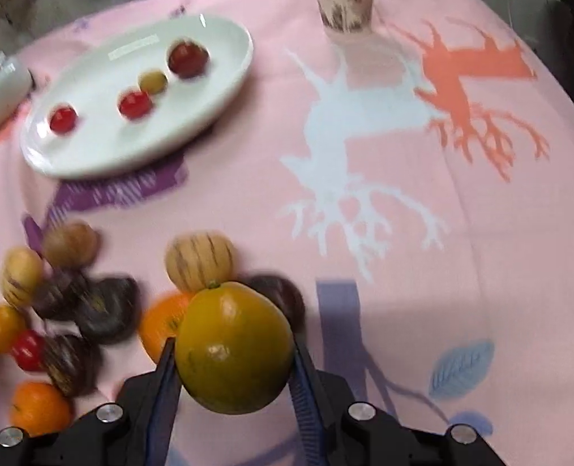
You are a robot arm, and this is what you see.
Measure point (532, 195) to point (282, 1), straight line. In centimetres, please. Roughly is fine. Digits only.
36

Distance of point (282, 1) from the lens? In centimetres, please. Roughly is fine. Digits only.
38

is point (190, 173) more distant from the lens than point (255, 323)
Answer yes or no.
Yes

